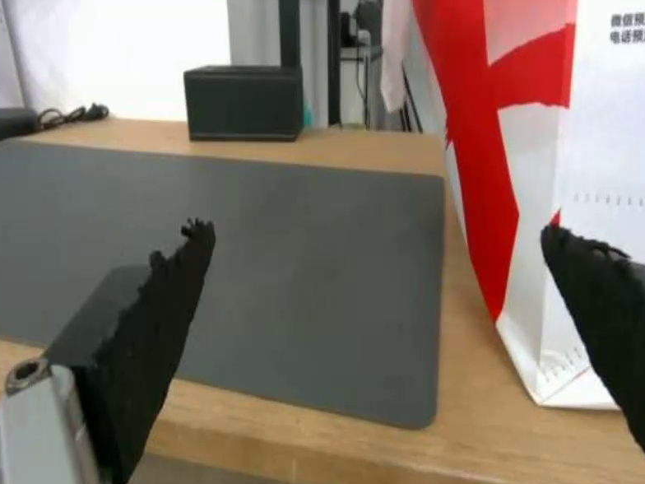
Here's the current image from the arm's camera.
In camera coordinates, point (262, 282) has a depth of 11.9 inches.
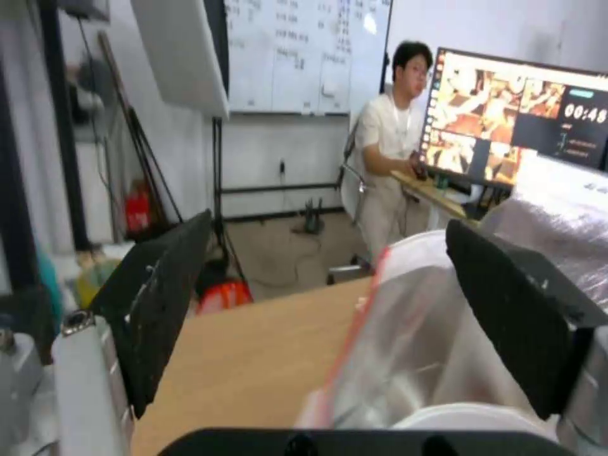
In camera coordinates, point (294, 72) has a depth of 109.4 inches.
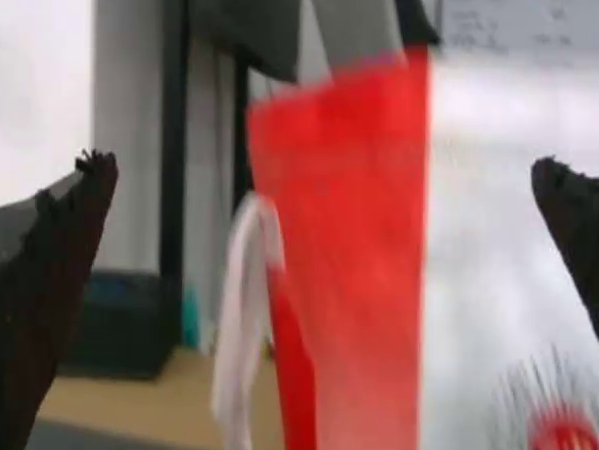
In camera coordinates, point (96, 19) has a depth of 31.8 inches.
